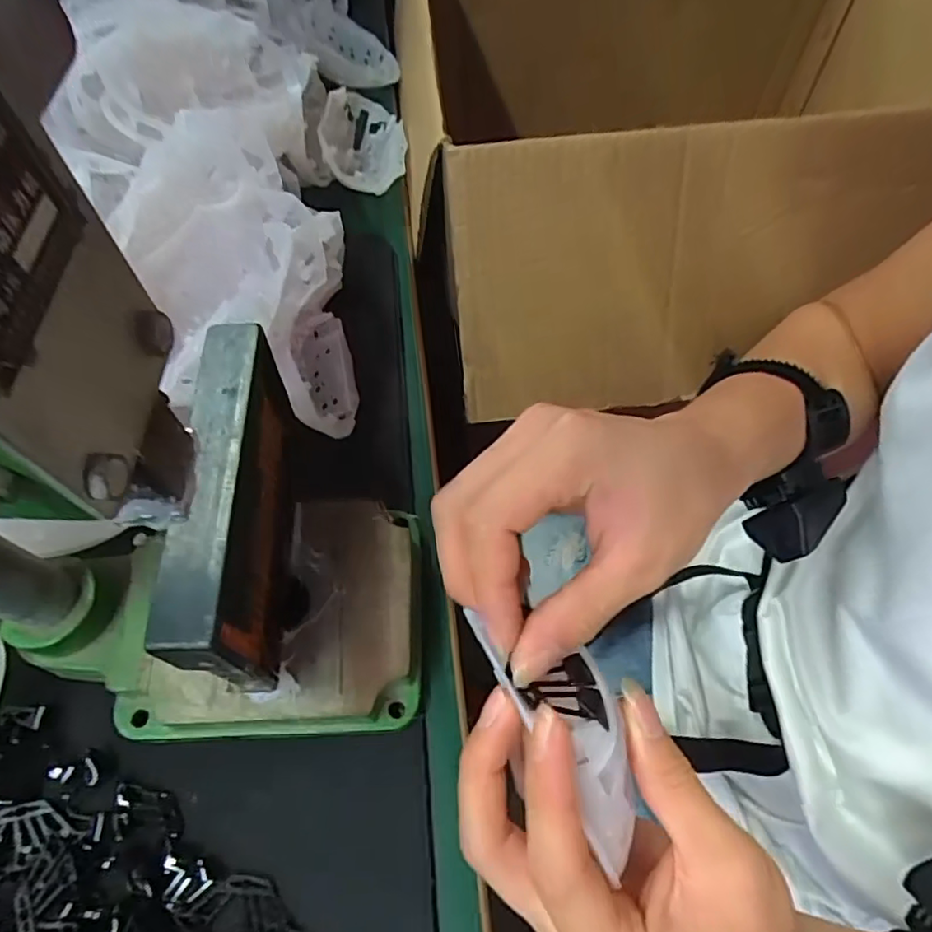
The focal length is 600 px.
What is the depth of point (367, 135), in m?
0.46
